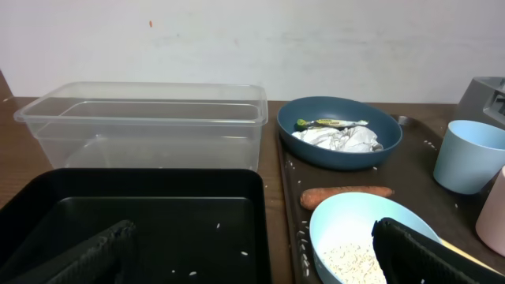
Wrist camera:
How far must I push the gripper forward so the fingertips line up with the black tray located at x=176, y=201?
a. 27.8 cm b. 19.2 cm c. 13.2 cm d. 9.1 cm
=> b. 19.2 cm
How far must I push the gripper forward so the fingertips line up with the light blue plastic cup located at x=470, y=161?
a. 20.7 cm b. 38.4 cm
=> a. 20.7 cm
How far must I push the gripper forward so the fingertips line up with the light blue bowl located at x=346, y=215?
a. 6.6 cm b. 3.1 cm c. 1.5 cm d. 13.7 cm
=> d. 13.7 cm
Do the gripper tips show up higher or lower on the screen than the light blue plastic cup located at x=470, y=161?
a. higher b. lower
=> b. lower
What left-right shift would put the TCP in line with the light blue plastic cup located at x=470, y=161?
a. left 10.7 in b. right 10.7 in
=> b. right 10.7 in
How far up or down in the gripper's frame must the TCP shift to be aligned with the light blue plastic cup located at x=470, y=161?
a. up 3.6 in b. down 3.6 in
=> b. down 3.6 in
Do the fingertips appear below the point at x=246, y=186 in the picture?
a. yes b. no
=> a. yes
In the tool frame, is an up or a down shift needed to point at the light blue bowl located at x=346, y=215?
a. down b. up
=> a. down
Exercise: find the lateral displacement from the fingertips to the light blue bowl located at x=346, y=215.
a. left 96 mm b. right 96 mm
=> b. right 96 mm
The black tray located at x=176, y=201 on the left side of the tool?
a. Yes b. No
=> a. Yes
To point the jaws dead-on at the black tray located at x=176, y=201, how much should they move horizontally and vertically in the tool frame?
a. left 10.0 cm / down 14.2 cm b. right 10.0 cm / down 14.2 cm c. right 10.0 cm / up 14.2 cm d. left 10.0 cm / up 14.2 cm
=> a. left 10.0 cm / down 14.2 cm
